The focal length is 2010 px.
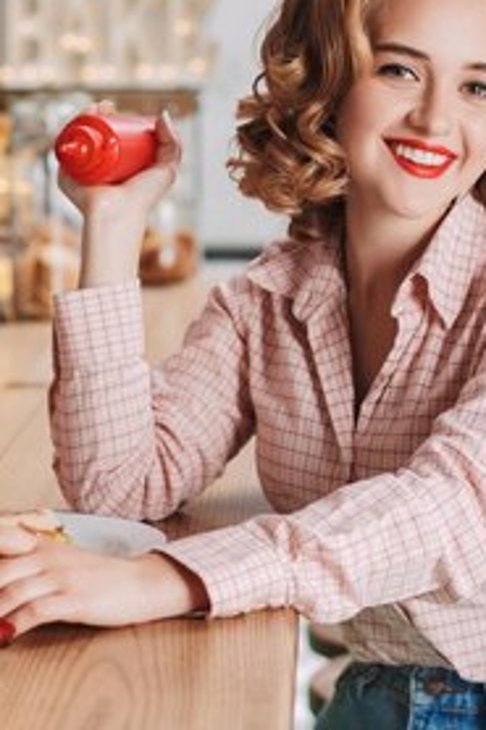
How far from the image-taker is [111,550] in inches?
63.0

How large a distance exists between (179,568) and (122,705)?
0.21m

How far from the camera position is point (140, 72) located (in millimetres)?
3764

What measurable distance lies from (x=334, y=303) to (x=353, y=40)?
236 mm

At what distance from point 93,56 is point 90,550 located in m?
2.36

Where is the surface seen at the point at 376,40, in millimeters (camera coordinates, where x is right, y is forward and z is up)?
(117, 1741, 283)

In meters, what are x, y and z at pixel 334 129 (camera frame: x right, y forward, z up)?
(0.08, 1.81, 0.21)

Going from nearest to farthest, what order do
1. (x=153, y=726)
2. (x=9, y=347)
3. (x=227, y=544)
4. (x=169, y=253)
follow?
1. (x=153, y=726)
2. (x=227, y=544)
3. (x=9, y=347)
4. (x=169, y=253)

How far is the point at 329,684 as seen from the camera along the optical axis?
8.80 ft

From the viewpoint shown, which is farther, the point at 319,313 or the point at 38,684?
the point at 319,313

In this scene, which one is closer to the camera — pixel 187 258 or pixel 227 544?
pixel 227 544

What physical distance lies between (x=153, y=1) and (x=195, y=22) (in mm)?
108

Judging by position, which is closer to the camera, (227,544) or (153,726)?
(153,726)

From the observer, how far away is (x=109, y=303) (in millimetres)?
1762

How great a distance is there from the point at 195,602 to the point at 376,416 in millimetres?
381

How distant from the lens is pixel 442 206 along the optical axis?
5.79ft

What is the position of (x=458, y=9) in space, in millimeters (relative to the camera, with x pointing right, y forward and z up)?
(186, 1721, 307)

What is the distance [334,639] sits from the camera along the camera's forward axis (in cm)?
284

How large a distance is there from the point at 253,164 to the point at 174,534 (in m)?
0.37

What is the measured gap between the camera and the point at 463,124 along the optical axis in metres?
1.73

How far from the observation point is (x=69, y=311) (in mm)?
1759

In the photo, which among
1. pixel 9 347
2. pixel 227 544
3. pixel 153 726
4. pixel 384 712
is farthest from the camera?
pixel 9 347

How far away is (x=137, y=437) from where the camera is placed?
1.77 metres
